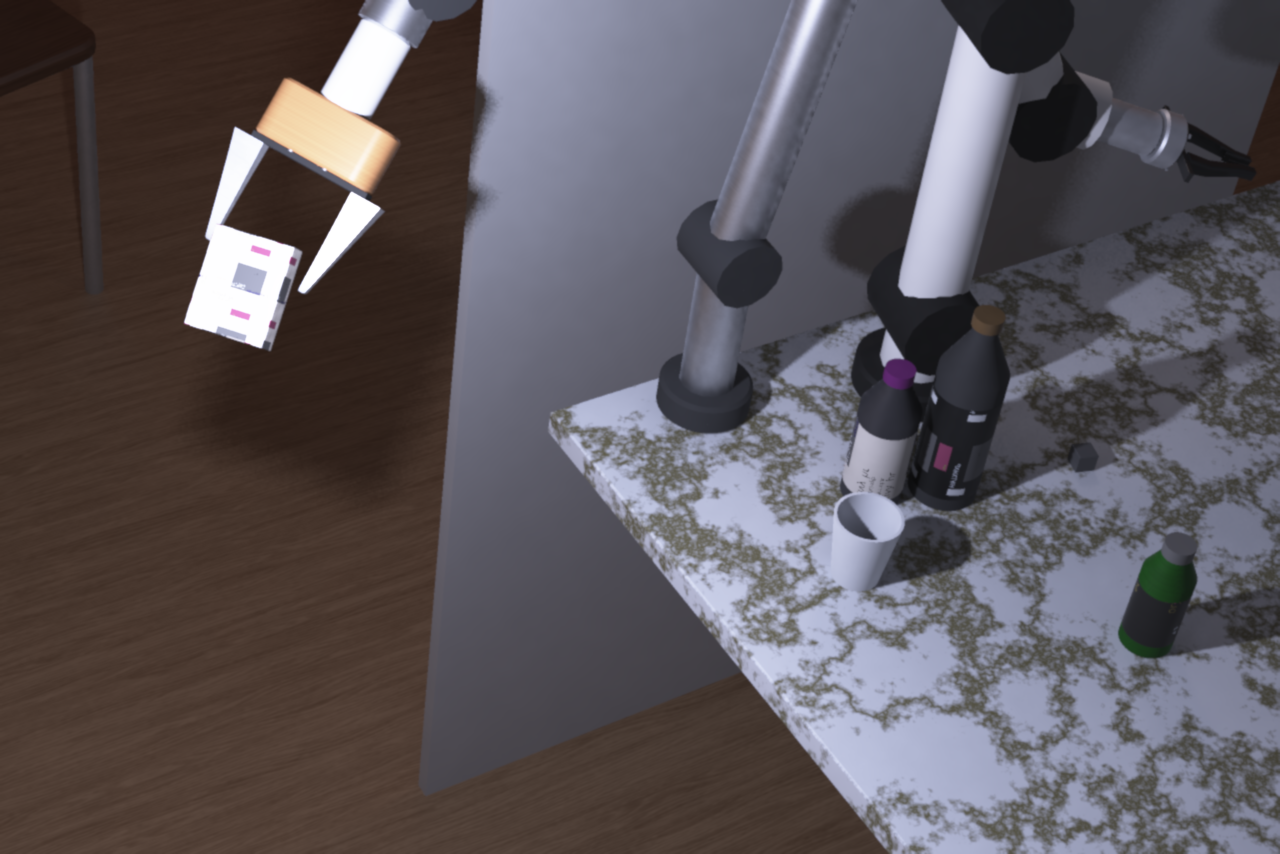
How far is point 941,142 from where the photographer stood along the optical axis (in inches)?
87.62

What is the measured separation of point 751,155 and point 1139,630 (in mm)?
573

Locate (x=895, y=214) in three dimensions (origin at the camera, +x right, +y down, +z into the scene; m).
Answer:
(0.299, -0.248, 2.730)

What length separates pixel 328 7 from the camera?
430.1 cm

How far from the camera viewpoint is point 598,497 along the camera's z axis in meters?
2.77

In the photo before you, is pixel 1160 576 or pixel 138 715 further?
pixel 138 715

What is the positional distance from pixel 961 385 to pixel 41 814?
1342 mm

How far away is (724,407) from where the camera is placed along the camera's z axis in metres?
2.34

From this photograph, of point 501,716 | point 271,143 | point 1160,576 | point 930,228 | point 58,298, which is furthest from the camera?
point 58,298

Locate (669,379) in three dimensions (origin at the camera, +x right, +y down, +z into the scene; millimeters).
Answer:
(30, -48, 2364)

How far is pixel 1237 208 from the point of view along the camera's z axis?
9.088ft

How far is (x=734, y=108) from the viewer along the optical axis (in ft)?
8.09

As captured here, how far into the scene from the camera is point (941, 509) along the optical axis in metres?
2.32

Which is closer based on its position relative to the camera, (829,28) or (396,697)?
(829,28)

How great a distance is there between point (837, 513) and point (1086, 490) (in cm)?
31.7

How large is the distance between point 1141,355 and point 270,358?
59.33 inches

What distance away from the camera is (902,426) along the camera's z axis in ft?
7.33
